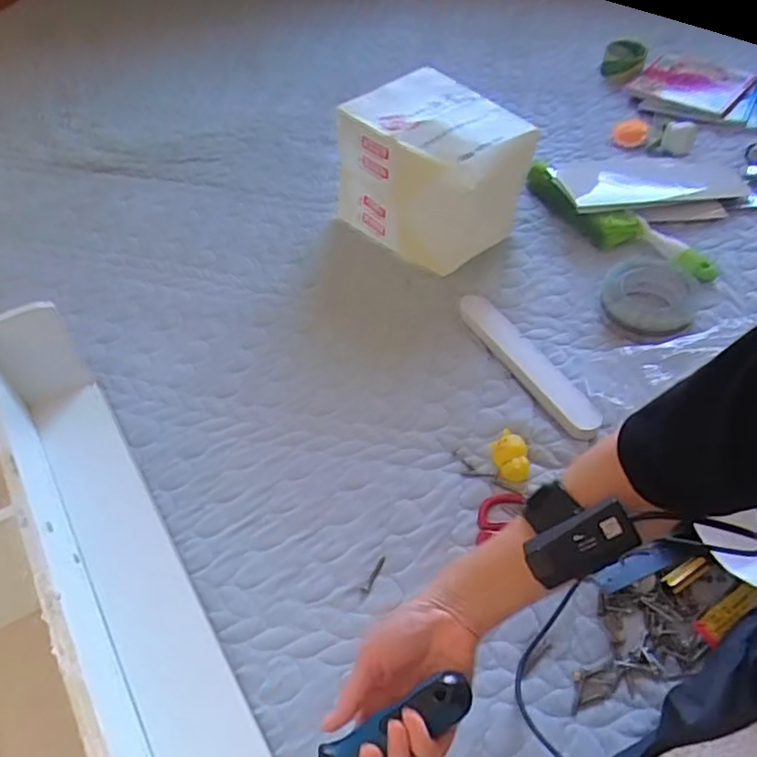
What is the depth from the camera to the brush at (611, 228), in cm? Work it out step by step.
Opposite edges: (527, 178), (714, 281)
True span parallel to the image plane: about 32.1 cm
Span in the image = sqrt((714 - 527)^2 + (281 - 178)^2) = 213 px
Focal length: about 610 px
Depth = focal length * true span / span in the image = 610 * 32.1 / 213 = 91.9 cm
